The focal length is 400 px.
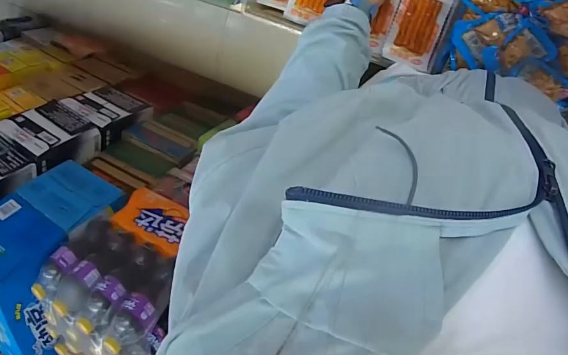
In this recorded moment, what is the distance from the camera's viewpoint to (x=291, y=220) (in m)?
0.186

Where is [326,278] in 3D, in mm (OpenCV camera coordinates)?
(18, 46, 177)

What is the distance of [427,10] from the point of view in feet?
1.655

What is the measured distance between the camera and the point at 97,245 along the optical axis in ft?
2.398

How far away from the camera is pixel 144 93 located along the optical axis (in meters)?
1.432

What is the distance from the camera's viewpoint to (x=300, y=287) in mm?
179

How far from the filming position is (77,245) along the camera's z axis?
2.354 feet

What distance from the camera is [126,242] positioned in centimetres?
75.9

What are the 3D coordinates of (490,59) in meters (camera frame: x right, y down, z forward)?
(0.267, -0.155, 0.452)

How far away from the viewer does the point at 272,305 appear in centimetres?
18.1

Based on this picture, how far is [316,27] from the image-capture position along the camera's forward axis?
469 millimetres
